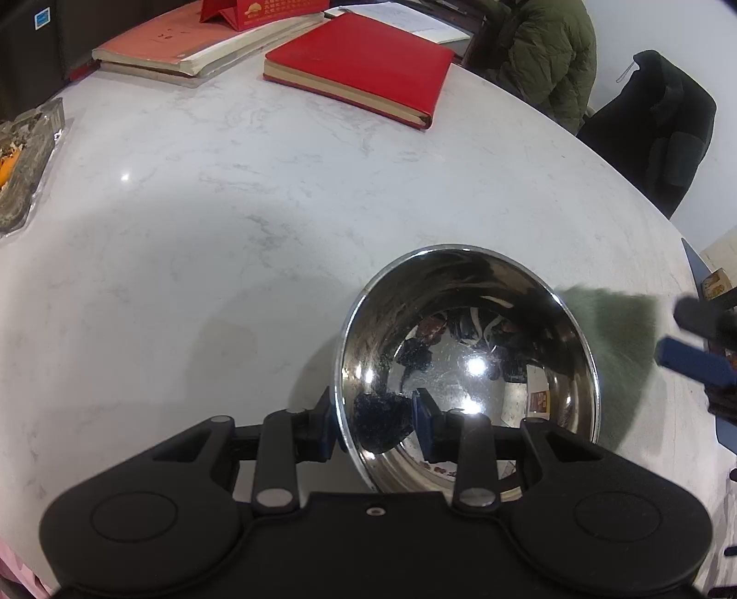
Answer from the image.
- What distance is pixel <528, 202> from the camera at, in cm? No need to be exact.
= 30
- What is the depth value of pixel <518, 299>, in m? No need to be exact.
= 0.17
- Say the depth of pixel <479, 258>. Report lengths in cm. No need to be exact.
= 16
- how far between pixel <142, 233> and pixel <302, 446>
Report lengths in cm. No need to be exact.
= 17
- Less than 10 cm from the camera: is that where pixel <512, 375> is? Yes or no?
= no
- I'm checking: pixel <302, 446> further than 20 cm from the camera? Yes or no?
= no
